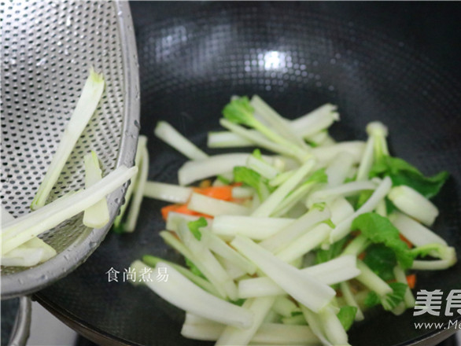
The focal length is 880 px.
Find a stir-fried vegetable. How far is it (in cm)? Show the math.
Position in the image: (70, 134)
Edges: (35, 208), (100, 75)
Apparent size = sqrt((100 - 35)**2 + (208 - 75)**2) = 148 px
Real size ~ 7.9 cm
Depth = focal length * real size / apparent size = 880 * 7.9 / 148 = 47.0 cm
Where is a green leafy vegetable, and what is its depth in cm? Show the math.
Position in the image: (248, 119)
Edges: (227, 104), (307, 159)
Apparent size = sqrt((307 - 227)**2 + (159 - 104)**2) = 97 px
Real size ~ 6.4 cm
Depth = focal length * real size / apparent size = 880 * 6.4 / 97 = 58.1 cm
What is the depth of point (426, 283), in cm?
51.1
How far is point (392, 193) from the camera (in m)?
0.532
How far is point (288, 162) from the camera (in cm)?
57.0
